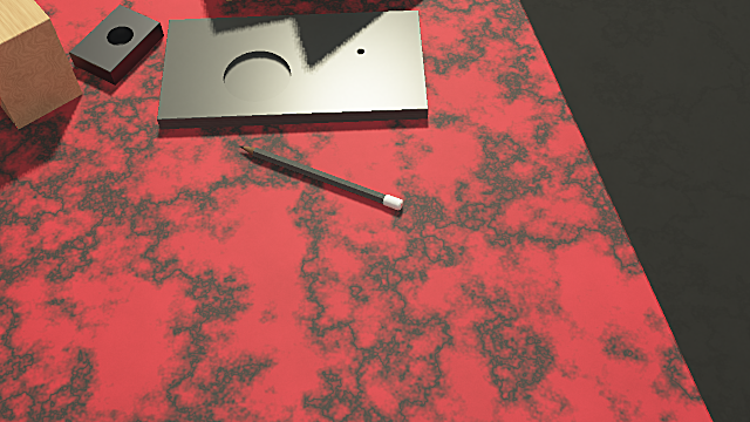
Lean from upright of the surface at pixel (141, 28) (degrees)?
Around 90°

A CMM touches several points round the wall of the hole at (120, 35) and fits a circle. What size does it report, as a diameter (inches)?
Around 0.9 inches

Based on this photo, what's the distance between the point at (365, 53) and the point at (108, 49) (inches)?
Around 8.2 inches

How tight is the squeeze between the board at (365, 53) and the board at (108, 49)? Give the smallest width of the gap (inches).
Around 0.2 inches

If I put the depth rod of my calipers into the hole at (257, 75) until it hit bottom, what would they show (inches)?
Around 0.2 inches

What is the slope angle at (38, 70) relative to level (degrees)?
Around 90°

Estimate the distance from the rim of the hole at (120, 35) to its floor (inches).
Around 0.5 inches

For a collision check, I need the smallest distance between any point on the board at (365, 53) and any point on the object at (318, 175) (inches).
Around 0.9 inches

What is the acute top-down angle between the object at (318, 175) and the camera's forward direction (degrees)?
Around 65°

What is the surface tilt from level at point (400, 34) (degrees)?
Around 0°

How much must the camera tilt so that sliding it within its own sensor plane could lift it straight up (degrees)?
Around 57°

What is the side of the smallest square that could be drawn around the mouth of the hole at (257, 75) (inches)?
Around 2.1 inches

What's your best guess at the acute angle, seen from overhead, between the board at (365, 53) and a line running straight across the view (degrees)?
Around 2°

